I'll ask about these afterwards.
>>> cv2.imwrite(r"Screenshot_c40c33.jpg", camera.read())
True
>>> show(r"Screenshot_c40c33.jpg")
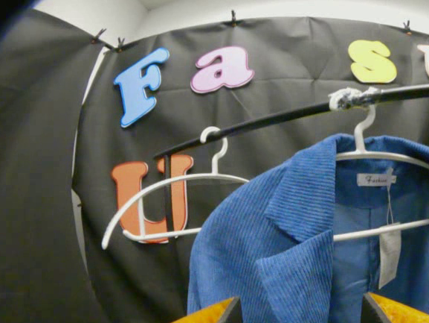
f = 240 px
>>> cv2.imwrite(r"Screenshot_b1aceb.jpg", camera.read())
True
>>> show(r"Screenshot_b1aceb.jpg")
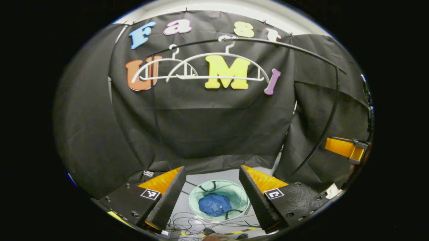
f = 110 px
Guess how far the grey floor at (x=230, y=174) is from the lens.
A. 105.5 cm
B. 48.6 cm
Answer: A
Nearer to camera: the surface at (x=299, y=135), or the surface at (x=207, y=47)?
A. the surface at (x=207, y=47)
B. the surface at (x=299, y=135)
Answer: A
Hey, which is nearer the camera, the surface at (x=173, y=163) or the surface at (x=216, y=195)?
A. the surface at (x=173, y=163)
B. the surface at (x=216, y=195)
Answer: B
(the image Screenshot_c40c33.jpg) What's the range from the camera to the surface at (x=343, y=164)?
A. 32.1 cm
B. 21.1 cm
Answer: B
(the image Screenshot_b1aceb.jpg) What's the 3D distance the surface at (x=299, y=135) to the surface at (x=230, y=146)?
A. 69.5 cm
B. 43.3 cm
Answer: A
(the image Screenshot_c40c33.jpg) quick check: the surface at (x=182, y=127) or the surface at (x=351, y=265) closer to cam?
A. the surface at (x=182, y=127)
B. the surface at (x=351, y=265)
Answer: B
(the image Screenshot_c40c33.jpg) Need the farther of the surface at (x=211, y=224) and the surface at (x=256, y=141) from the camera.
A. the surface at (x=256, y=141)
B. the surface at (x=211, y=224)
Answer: A
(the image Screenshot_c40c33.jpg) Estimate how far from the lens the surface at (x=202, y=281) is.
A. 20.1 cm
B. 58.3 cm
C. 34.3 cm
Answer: A
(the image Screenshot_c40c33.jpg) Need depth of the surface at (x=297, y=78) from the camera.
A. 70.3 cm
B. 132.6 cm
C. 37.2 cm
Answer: A
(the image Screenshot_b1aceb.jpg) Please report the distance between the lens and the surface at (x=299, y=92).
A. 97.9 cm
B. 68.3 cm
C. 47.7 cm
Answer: B
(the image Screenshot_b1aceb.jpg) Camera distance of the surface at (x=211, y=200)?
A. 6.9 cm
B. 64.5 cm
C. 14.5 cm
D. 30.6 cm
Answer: B
